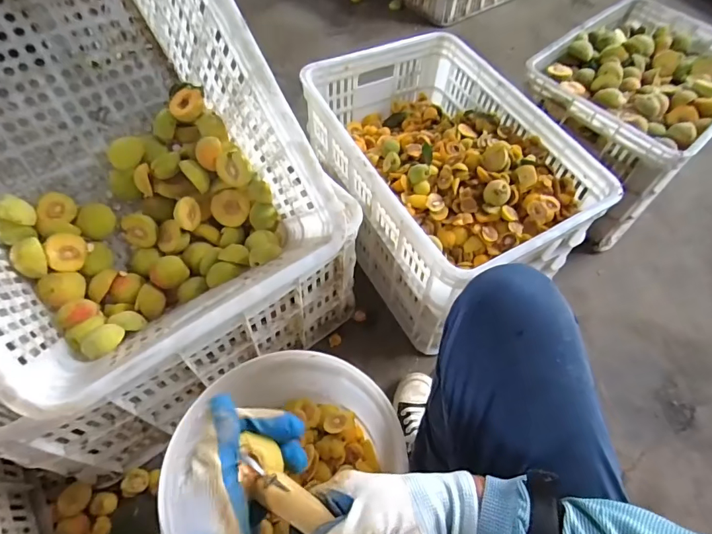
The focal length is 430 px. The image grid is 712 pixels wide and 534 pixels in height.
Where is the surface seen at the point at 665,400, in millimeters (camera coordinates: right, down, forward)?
(588, 253, 769)

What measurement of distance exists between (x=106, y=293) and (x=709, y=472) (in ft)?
3.313

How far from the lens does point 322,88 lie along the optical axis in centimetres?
82.1

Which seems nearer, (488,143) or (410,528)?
(410,528)

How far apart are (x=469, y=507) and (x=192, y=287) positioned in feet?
1.562

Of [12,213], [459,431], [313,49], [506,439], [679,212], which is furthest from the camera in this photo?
[313,49]

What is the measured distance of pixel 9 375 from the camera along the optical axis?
1.308 ft

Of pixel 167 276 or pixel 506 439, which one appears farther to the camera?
pixel 167 276

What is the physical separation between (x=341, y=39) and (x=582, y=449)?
4.456 ft

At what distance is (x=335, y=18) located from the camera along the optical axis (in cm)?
141.9

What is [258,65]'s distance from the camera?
466 mm

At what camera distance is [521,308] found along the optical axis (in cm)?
35.1

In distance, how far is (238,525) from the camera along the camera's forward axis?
0.308 metres

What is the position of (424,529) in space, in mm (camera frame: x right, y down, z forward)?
(48, 181, 293)

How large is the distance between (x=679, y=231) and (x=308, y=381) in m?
0.965

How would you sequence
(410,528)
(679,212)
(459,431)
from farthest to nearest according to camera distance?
1. (679,212)
2. (459,431)
3. (410,528)

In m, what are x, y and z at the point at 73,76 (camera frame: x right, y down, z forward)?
(-0.403, -0.273, 0.649)

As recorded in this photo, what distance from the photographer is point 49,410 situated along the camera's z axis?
15.54 inches

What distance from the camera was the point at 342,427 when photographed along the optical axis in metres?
0.627

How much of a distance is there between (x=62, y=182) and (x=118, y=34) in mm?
237

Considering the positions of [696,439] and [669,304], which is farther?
[669,304]

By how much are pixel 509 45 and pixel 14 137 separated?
1.350m

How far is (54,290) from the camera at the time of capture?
0.595 m
